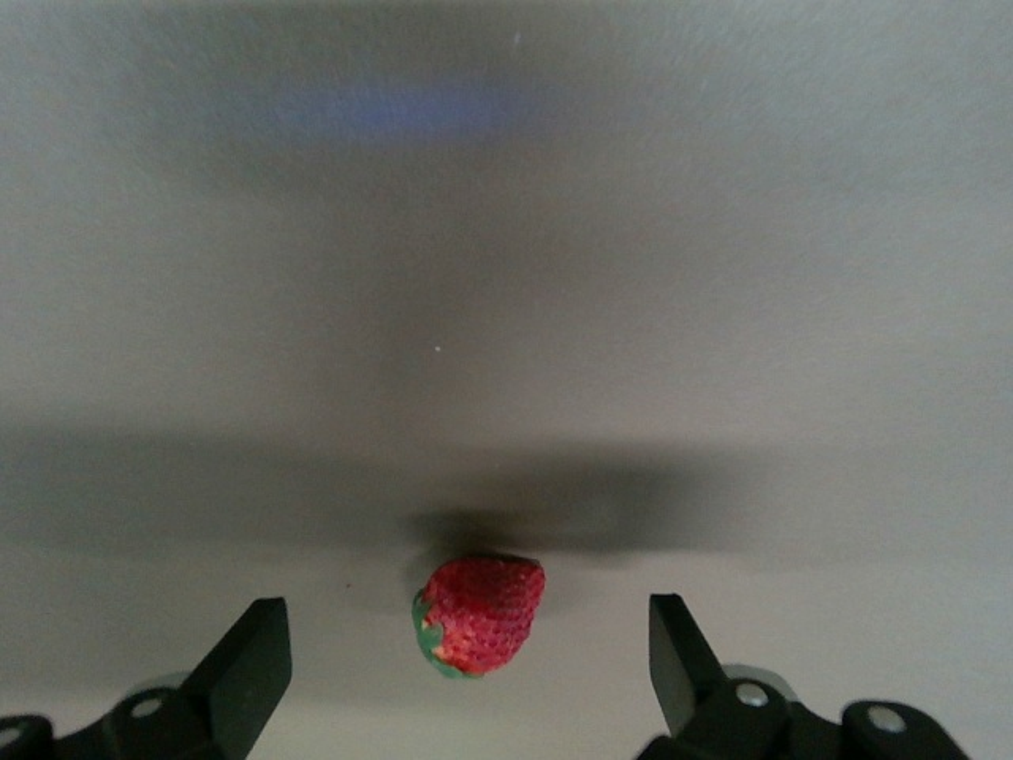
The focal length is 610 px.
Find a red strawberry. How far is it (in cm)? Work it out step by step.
Position in the image: (472, 613)
Edges: (413, 616), (532, 616)
Apparent span = 532 - 413 = 119 px
True span ≈ 3.4 cm
Depth = focal length × true span / apparent span = 610 × 3.4 / 119 = 17.4 cm
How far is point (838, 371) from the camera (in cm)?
14.7
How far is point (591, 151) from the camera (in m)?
0.123
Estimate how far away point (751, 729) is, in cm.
9.5
